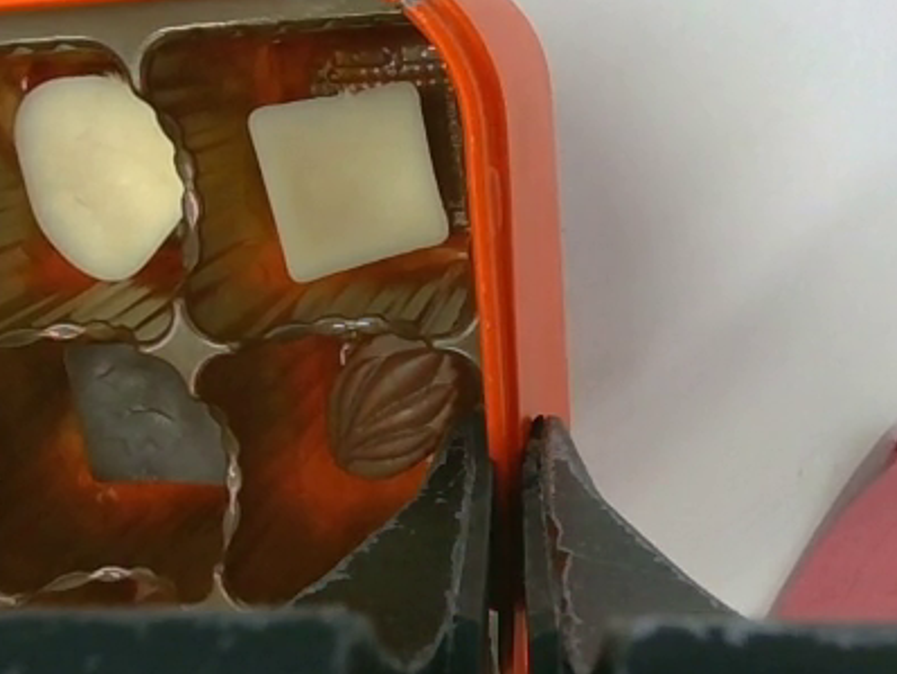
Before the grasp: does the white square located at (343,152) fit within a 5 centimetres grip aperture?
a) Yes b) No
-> a)
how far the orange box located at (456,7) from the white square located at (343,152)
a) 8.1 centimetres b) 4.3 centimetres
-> b)
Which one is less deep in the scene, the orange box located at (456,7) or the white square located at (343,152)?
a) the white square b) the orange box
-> b)
